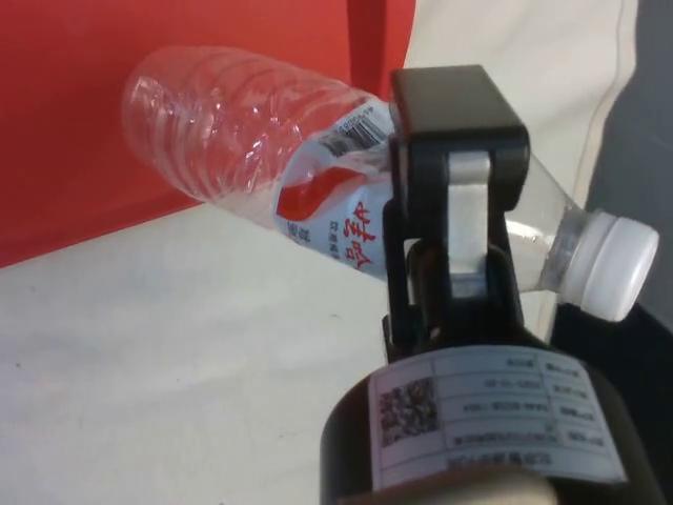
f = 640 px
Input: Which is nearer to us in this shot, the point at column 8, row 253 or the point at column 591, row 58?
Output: the point at column 8, row 253
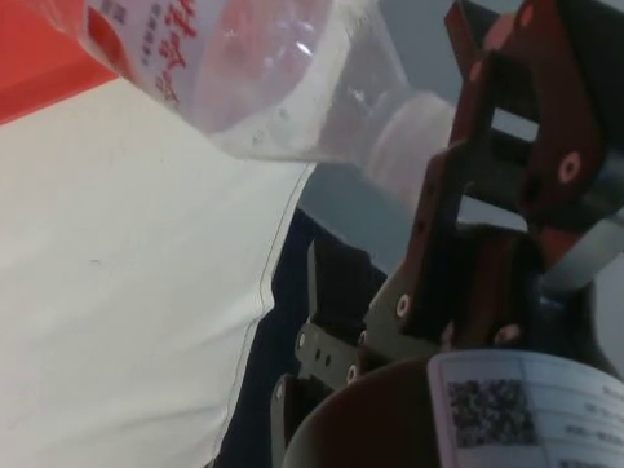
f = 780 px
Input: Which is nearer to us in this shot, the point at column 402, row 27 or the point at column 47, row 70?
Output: the point at column 47, row 70
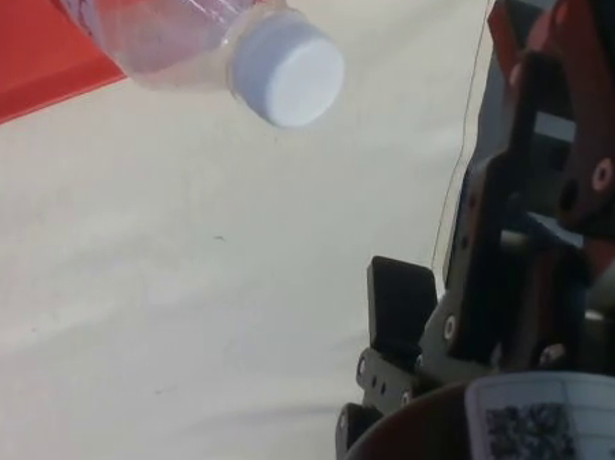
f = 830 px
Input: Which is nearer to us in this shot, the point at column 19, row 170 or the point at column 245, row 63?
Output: the point at column 245, row 63
